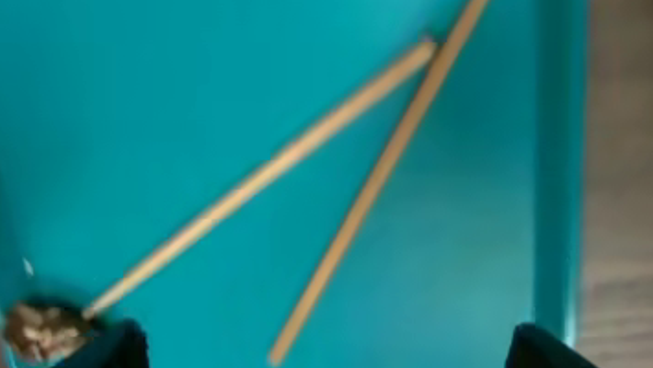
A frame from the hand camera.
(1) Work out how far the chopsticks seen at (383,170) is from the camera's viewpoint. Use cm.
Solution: The depth is 25.9 cm.
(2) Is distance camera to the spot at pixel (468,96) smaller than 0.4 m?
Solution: yes
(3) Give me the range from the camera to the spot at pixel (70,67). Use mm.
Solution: Maybe 286 mm.
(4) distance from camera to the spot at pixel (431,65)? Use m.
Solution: 0.237 m or so.
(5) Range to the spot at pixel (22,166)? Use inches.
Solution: Looks like 12.4 in.
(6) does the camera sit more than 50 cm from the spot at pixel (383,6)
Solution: no
